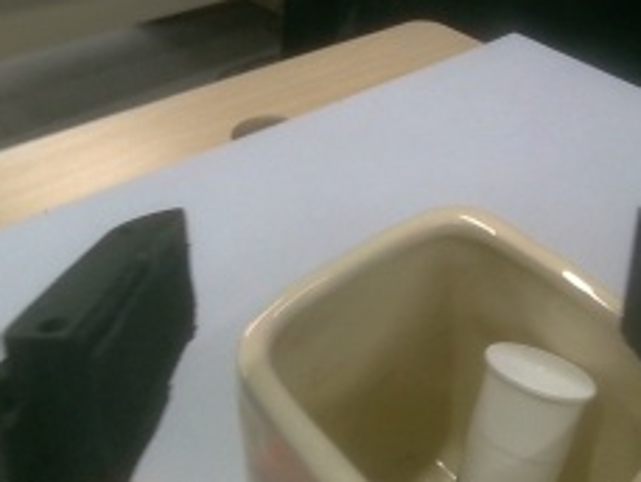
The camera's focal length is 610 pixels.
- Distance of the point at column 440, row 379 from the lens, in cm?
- 19.1cm
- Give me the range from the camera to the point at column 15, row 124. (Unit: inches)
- 61.3in
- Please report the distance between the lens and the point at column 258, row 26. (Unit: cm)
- 204.6cm
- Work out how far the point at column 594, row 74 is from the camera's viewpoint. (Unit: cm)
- 46.1cm
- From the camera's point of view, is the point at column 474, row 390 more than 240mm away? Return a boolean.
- false
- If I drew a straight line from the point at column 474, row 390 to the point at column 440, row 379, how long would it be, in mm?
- 11mm
